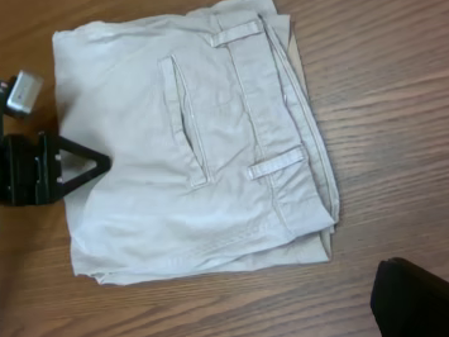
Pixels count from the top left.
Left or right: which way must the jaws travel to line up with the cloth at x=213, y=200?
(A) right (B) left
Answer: A
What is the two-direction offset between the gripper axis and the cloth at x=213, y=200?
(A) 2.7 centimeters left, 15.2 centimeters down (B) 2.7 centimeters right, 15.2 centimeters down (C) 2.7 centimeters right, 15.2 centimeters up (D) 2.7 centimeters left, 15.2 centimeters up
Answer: B
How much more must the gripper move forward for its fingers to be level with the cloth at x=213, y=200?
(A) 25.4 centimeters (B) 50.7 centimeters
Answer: A
